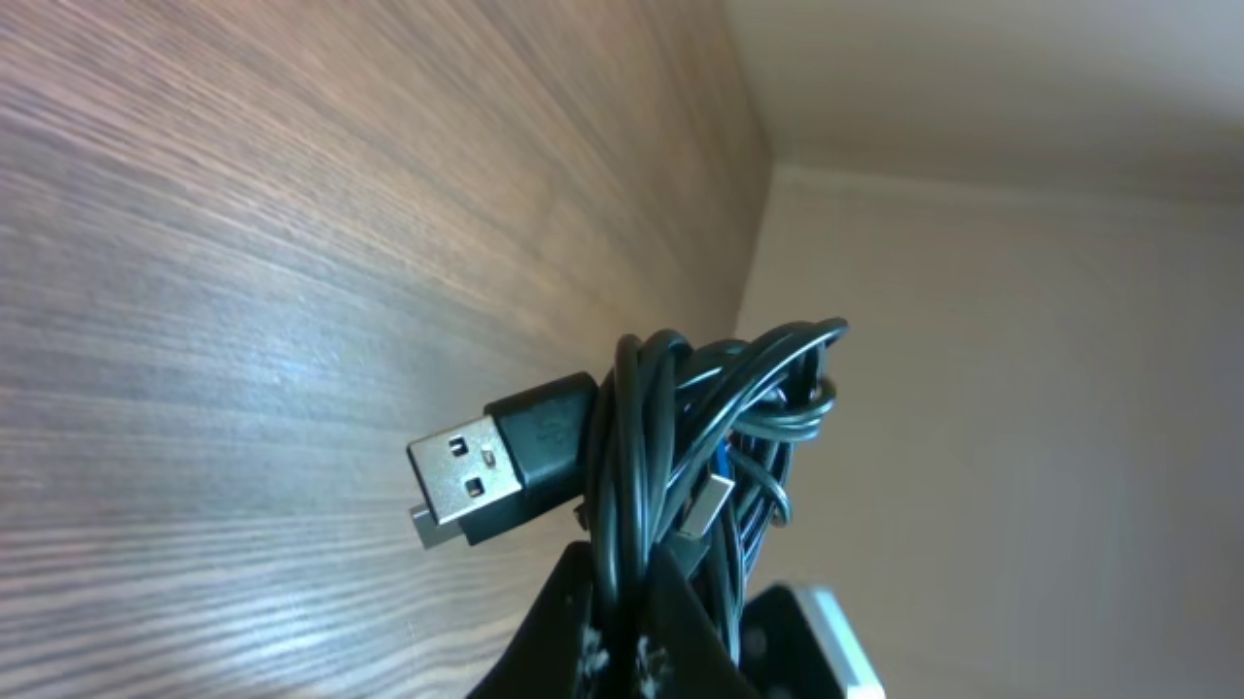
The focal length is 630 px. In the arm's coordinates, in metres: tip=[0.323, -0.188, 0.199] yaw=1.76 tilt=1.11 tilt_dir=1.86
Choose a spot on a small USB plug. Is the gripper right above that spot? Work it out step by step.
Small USB plug: at (498, 474)
Spot straight below the gripper: (458, 517)
Error right in the image ≈ 0.009 m
Error up in the image ≈ 0.003 m
Image right, in the arm's axes = (cos(yaw), sin(yaw)) = (cos(1.76), sin(1.76)) = (-0.188, 0.982)
Image up, in the arm's axes = (-sin(yaw), cos(yaw)) = (-0.982, -0.188)
Move = error right * image right + error up * image up = 0.009 * (-0.188, 0.982) + 0.003 * (-0.982, -0.188) = (-0.005, 0.008) m
Target = tip + move = (0.323, -0.188) + (-0.005, 0.008) = (0.318, -0.180) m
Distance to move = sqrt((-0.005)^2 + 0.008^2) = 0.009 m
Lined up (within 0.02 m)? 0.009 < 0.02, so yes
